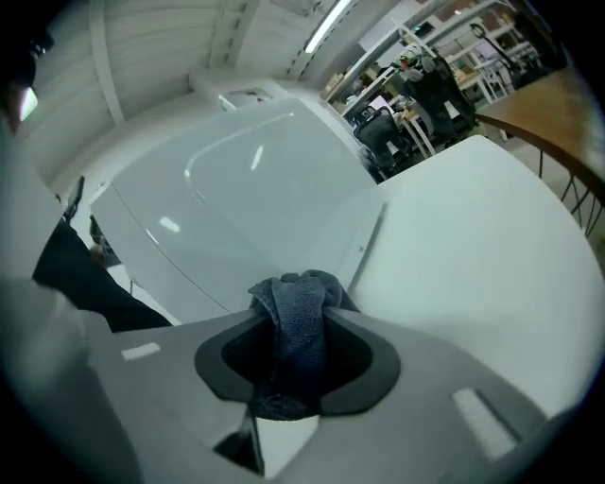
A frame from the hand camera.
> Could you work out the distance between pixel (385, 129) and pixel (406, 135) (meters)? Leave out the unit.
0.43
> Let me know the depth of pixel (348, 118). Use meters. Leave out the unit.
1.98
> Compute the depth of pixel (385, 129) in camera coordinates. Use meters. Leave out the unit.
1.18
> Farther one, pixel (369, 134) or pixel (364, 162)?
pixel (364, 162)
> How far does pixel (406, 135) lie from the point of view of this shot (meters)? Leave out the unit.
1.30
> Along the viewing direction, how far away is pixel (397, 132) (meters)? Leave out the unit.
1.20
